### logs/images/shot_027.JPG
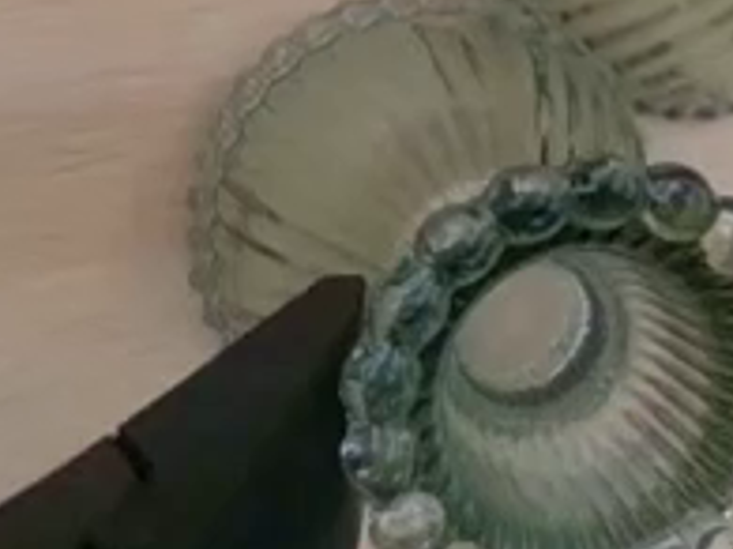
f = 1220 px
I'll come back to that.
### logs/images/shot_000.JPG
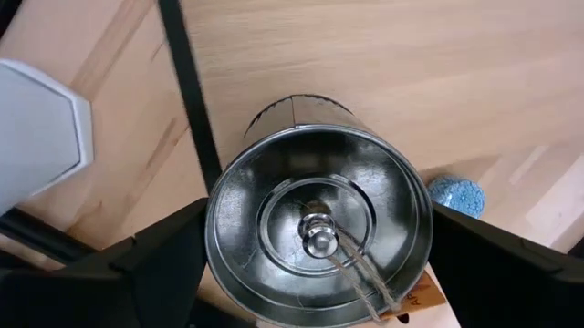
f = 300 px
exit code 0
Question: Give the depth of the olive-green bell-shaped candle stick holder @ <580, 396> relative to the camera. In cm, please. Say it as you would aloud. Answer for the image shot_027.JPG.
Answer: Eleven centimetres.

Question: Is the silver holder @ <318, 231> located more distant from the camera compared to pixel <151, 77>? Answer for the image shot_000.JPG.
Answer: No.

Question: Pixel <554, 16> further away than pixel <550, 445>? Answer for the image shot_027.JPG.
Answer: Yes.

